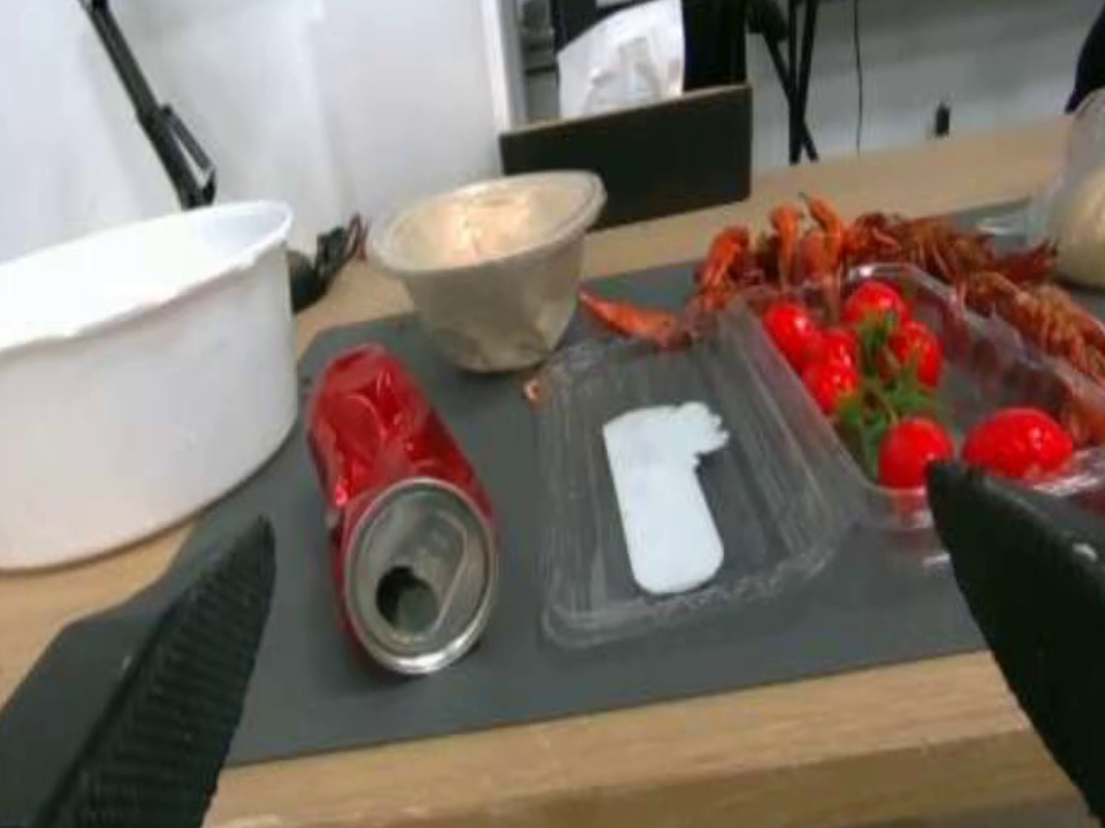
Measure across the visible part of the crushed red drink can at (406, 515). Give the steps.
Physical size ≈ 12.9 cm
Endpoints: (374, 346), (437, 670)
Size in pixels = √((437 − 374)² + (670 − 346)²) = 330 px
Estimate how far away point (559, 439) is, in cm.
38.0
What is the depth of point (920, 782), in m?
0.221
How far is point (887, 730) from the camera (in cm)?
22.3
